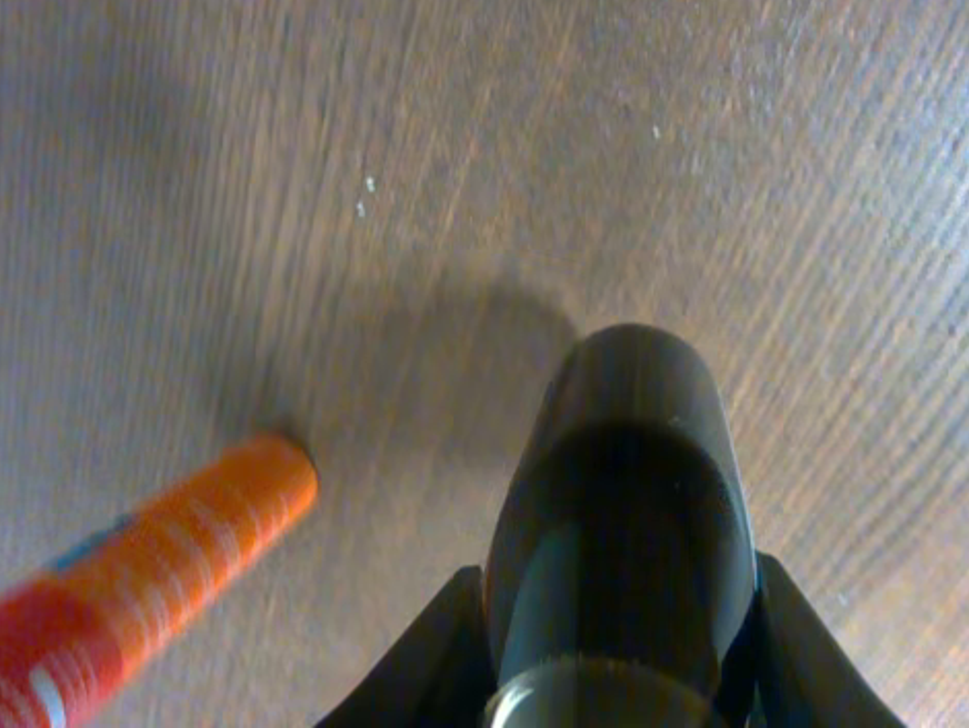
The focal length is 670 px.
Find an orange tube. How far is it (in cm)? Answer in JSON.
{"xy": [122, 574], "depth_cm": 13.3}
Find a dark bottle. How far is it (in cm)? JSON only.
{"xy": [617, 500], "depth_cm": 8.0}
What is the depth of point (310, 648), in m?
0.214
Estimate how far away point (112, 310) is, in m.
0.189
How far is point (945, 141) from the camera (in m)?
0.147
